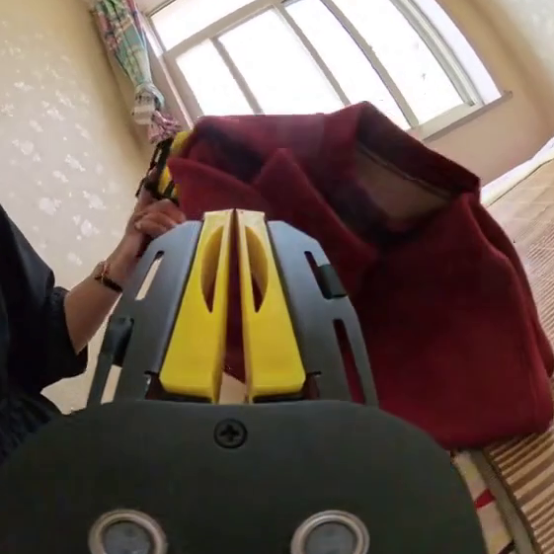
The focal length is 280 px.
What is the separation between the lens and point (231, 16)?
1459 millimetres

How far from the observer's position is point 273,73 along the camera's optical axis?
1535mm

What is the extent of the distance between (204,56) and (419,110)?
5.130 ft

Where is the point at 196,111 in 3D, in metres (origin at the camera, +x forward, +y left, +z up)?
(1.569, 0.517, 1.093)

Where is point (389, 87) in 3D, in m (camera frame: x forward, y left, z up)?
(1.458, -0.780, 1.156)

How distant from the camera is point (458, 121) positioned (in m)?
1.314

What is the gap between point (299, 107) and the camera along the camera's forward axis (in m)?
1.561

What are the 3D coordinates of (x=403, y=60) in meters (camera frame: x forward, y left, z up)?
(1.422, -0.931, 1.374)

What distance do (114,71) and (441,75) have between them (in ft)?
7.630

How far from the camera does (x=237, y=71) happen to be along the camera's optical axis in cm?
154.9

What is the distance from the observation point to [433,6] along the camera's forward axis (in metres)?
1.154

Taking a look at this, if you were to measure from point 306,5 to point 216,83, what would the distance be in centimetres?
94.3

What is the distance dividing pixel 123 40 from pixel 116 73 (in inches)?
9.75

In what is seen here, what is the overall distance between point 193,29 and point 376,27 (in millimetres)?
1424

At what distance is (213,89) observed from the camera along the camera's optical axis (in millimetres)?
1588

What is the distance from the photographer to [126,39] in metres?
1.222

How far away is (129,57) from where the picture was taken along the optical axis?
126.7cm
